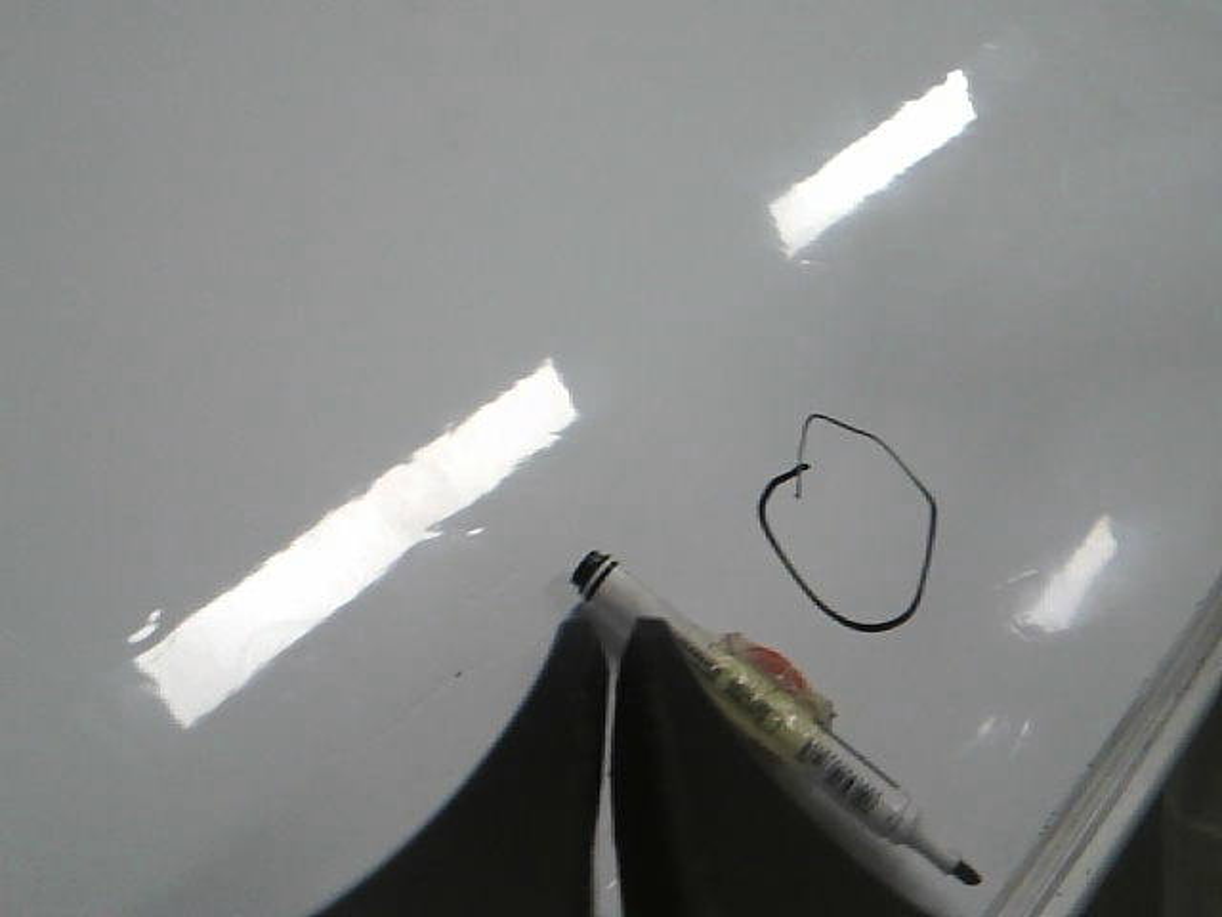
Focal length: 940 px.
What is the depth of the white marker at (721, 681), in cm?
27.2
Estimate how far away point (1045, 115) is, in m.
0.510
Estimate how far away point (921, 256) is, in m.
0.425
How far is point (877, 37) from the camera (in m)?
0.517
